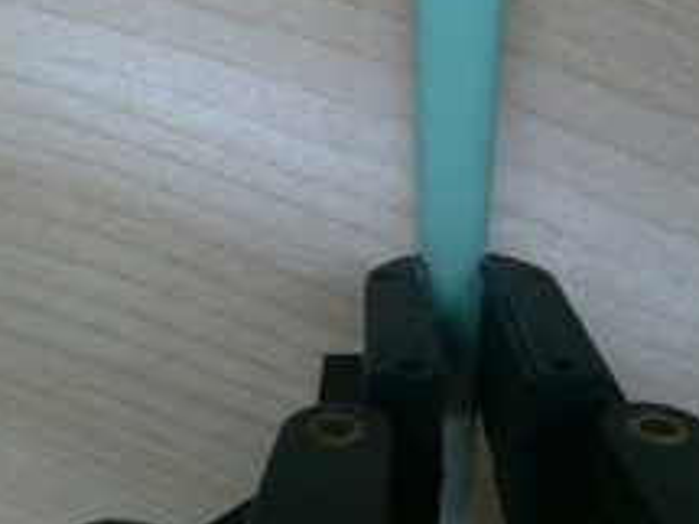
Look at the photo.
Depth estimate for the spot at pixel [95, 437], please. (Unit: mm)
124 mm

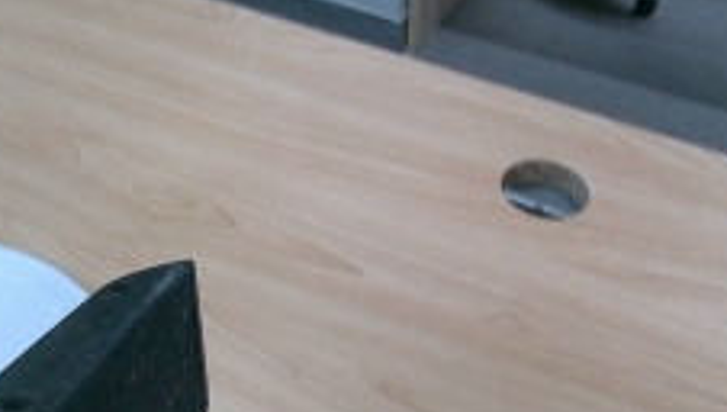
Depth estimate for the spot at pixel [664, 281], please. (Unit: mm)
338 mm

